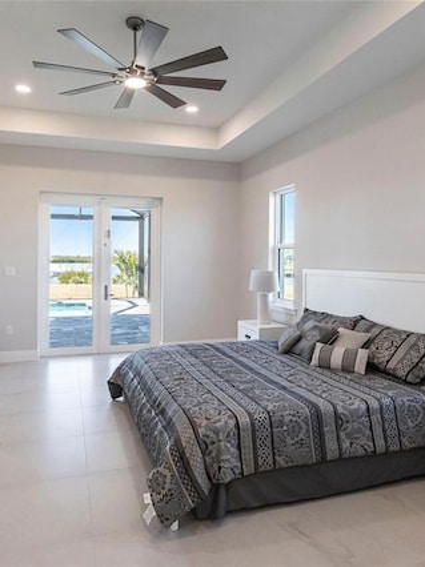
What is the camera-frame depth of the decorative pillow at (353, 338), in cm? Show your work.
Opposite edges: (336, 335), (367, 341)
Actual span across the line of sight ≈ 24.9 cm
Span in pixels = √((367 - 336)² + (341 - 335)²) = 32 px
Focal length ≈ 400 px
Distance = focal length · actual span / span in pixels = 400 · 24.9 / 32 = 311.2 cm
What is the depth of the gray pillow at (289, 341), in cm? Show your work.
Opposite edges: (298, 327), (278, 351)
Actual span across the line of sight ≈ 27.8 cm
Span in pixels = √((298 - 278)² + (351 - 327)²) = 31 px
Distance = focal length · actual span / span in pixels = 400 · 27.8 / 31 = 358.7 cm
